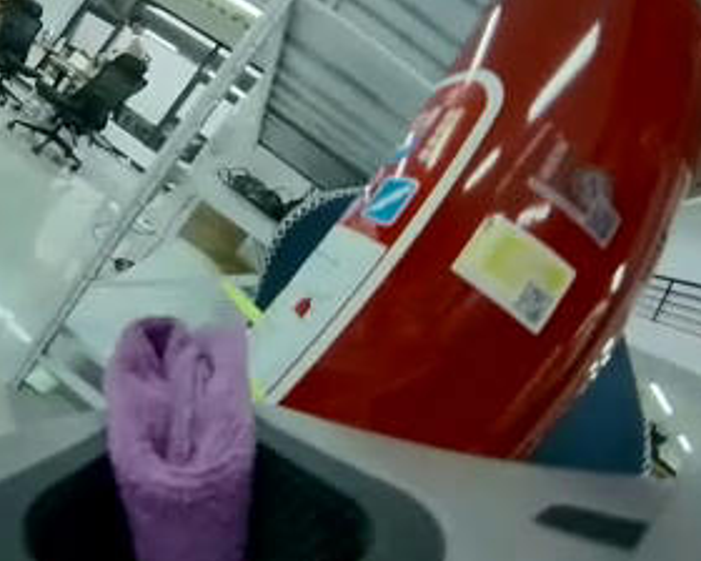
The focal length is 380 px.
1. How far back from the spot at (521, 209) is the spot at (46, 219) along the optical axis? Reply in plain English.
From the camera, the spot at (46, 219) is more distant than the spot at (521, 209) by 121.2 cm.
